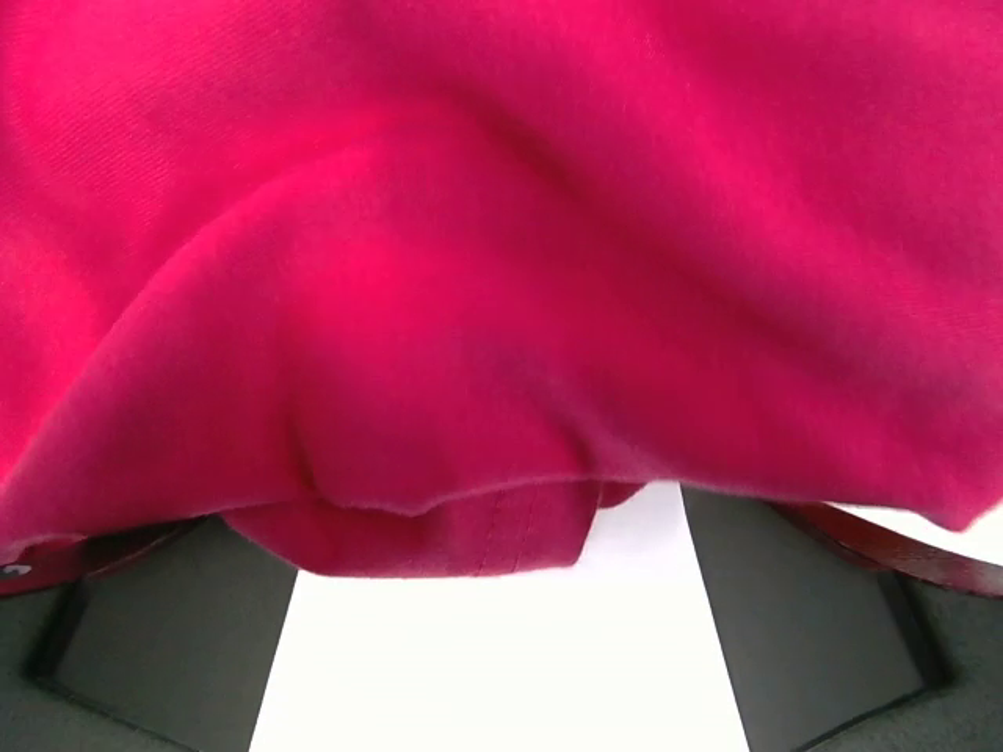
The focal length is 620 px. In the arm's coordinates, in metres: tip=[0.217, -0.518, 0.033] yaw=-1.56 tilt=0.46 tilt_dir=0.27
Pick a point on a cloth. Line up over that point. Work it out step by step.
Cloth: at (384, 282)
Where the gripper would land: (498, 456)
Error right in the image ≈ -0.009 m
Error up in the image ≈ 0.056 m
Image right, in the arm's axes = (cos(yaw), sin(yaw)) = (cos(-1.56), sin(-1.56)) = (0.011, -1.000)
Image up, in the arm's axes = (-sin(yaw), cos(yaw)) = (1.000, 0.011)
Move = error right × image right + error up × image up = -0.009 × (0.011, -1.000) + 0.056 × (1.000, 0.011) = (0.056, 0.010) m
Target = tip + move = (0.217, -0.518) + (0.056, 0.010) = (0.273, -0.508) m
Distance to move = √(0.056² + 0.010²) = 0.057 m
Already lined up (within 0.02 m)? 0.057 ≥ 0.02, so no
